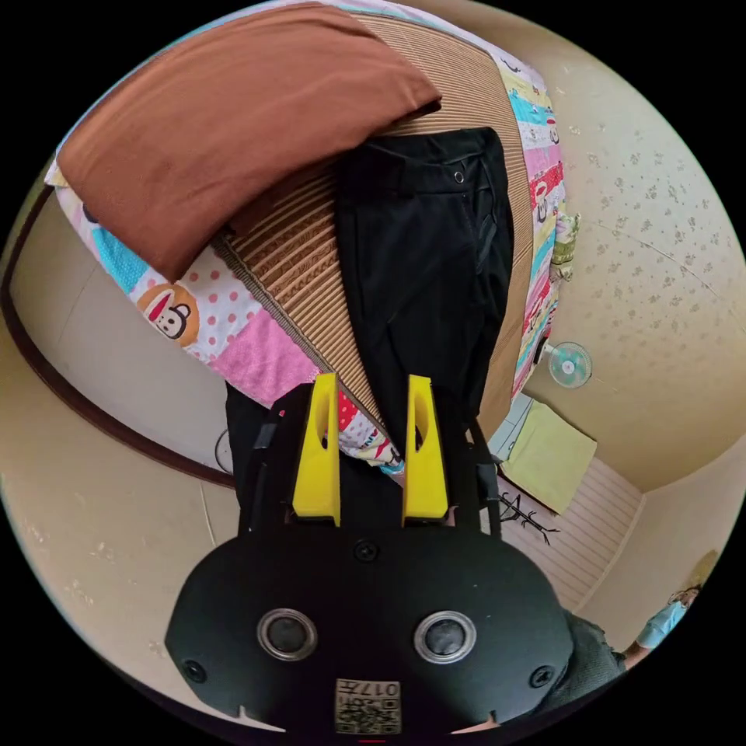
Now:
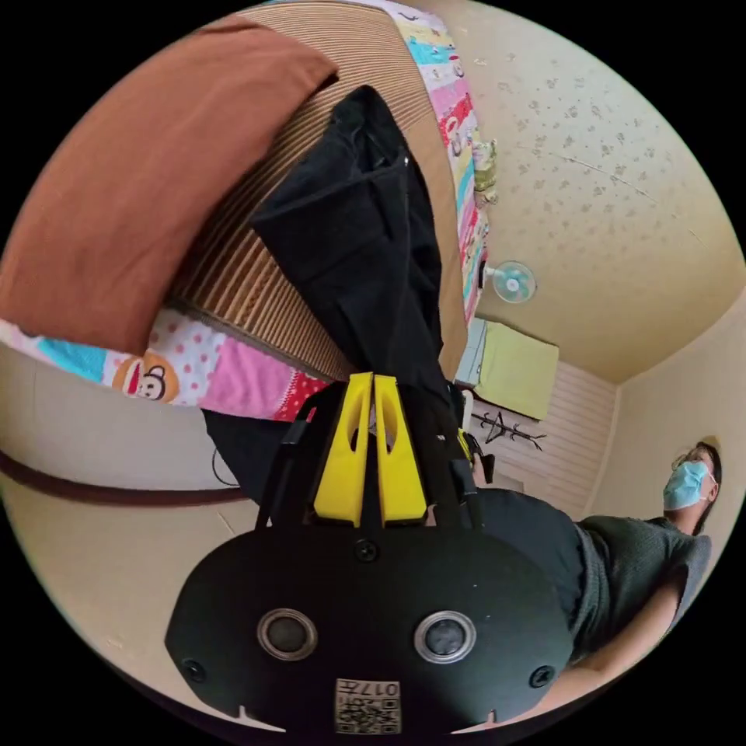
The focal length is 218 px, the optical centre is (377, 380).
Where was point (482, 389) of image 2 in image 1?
[508, 467]
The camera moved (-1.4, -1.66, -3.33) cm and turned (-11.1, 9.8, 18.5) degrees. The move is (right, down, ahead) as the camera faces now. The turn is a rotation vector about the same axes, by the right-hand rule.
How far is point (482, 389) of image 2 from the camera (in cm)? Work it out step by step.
Same point in image 1: (508, 467)
Lens distortion: too large to triangulate
Depth ≈ 217.4 cm
